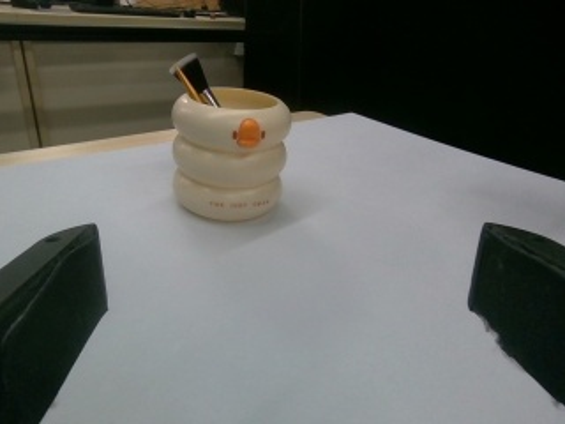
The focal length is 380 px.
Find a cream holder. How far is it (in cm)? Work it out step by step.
Pixel: (226, 145)
Edge pixels: (173, 154), (285, 154)
Span in the image = 285 - 173 = 112 px
Physical span: about 9.5 cm
Depth = focal length * physical span / span in the image = 380 * 9.5 / 112 = 32.2 cm
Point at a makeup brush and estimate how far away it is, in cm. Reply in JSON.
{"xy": [186, 69], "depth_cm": 31.9}
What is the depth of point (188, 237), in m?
0.310
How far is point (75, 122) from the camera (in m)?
1.500
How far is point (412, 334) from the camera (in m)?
0.238
